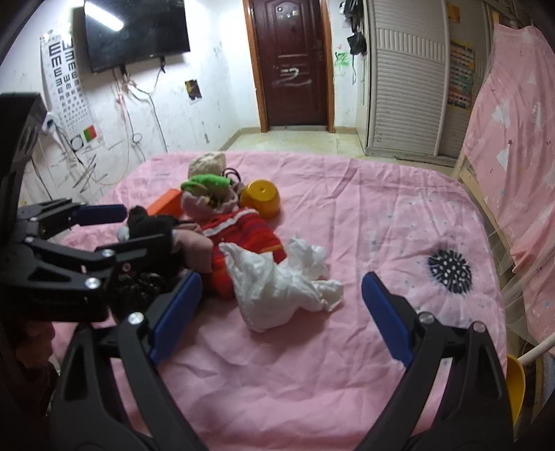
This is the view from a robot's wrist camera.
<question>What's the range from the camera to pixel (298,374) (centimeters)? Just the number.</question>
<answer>10.4</answer>
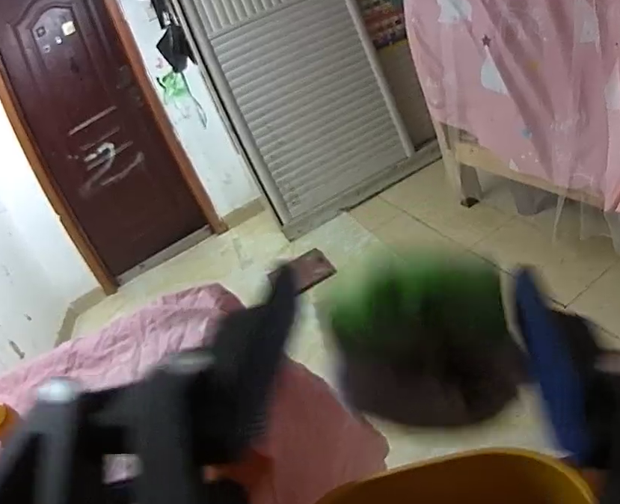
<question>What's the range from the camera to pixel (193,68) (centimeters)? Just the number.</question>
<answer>225.8</answer>
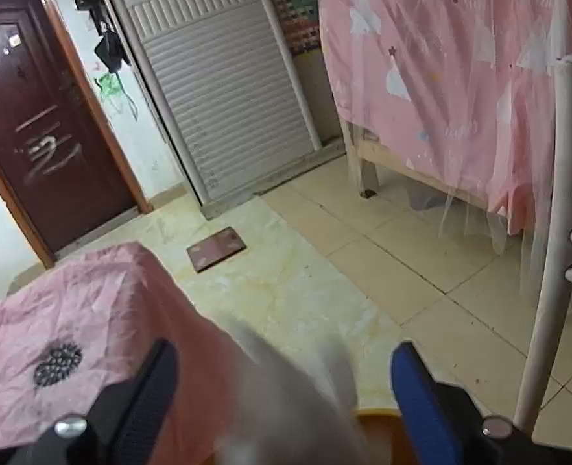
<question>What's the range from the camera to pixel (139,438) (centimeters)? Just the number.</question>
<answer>7.8</answer>
